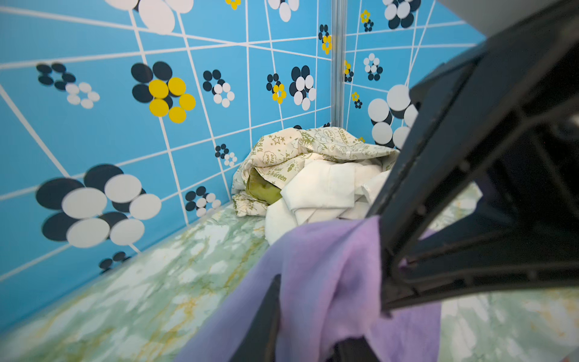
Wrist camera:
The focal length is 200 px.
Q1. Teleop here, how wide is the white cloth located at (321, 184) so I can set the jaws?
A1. 15.3 centimetres

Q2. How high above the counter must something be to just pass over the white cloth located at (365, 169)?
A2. 9.8 centimetres

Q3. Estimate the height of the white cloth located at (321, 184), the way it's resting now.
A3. 9.8 centimetres

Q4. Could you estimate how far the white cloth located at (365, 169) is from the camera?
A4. 45.8 centimetres

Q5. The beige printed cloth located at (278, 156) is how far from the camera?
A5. 53.6 centimetres

